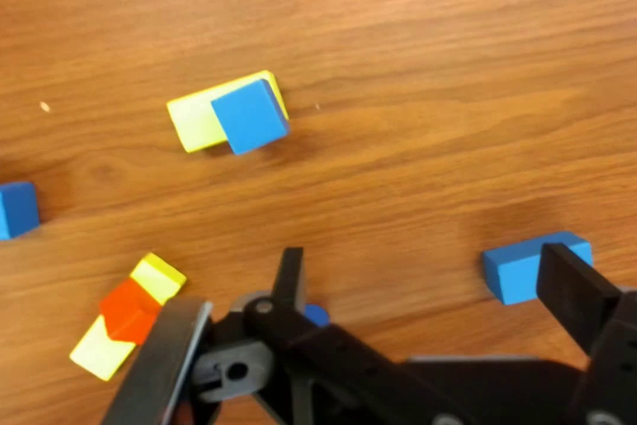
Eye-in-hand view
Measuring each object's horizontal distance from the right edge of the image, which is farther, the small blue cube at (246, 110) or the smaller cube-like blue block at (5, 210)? The smaller cube-like blue block.
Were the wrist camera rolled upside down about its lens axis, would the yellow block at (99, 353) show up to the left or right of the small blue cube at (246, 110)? Right.
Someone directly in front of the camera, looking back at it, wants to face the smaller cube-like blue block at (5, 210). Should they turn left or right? Right.
